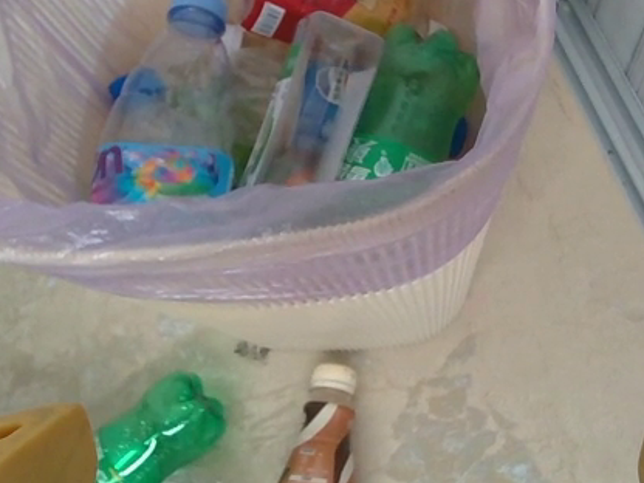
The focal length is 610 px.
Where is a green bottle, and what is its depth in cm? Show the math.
Position in the image: (177, 421)
Edge pixels: (113, 419), (162, 479)
Apparent size = sqrt((162 - 113)^2 + (479 - 419)^2) = 77 px
Real size ≈ 5.3 cm
Depth = focal length * real size / apparent size = 610 * 5.3 / 77 = 42.0 cm
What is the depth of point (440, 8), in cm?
36.9
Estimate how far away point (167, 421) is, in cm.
41.6
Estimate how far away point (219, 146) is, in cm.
31.7
